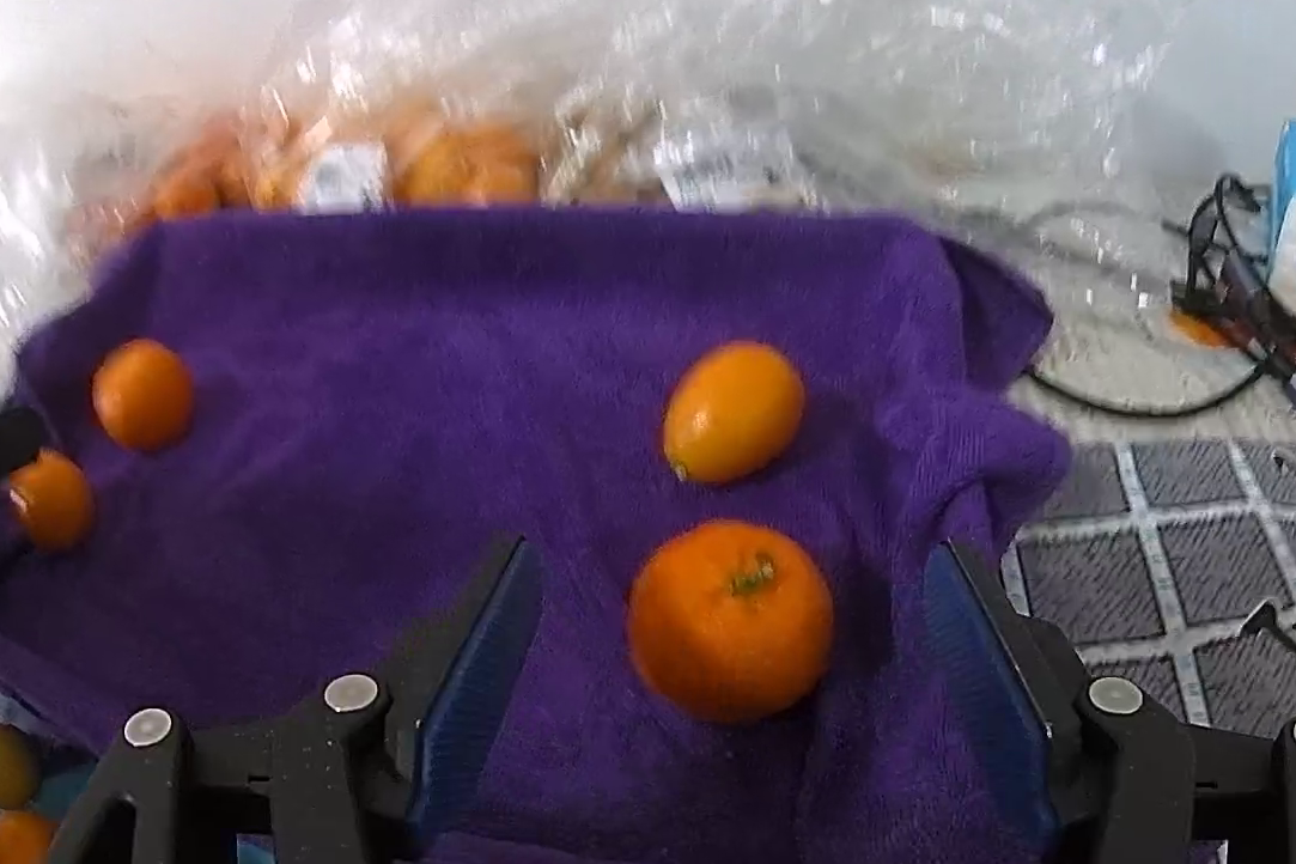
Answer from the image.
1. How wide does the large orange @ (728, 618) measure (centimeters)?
4.0
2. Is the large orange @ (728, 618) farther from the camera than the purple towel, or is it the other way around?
purple towel
